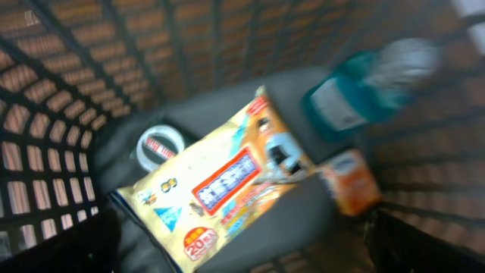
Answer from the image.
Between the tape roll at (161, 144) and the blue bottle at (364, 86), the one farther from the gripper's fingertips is the tape roll.
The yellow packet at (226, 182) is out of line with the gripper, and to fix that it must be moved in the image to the right.
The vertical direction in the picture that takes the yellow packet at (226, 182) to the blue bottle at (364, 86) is up.
